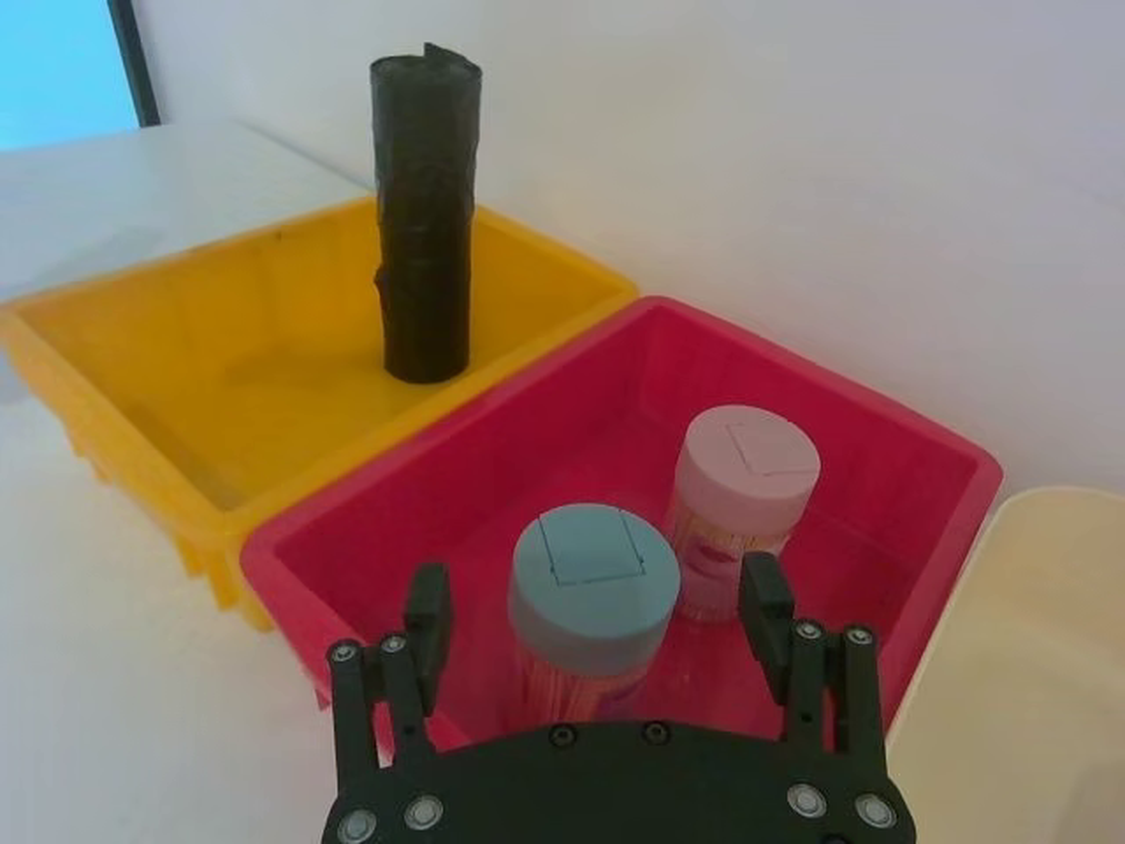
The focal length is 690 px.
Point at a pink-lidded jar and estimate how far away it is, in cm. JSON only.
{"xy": [747, 470], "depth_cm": 24.4}
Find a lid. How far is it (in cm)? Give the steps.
Position in the image: (595, 572)
Opposite edges: (563, 669), (617, 509)
Size in the image = sqrt((617 - 563)^2 + (669 - 509)^2) = 169 px
Real size: about 5.0 cm
Distance from the camera = focal length * real size / size in the image = 690 * 5.0 / 169 = 20.4 cm
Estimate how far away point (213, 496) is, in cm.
31.8
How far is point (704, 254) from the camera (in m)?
0.40
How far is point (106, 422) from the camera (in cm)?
25.1
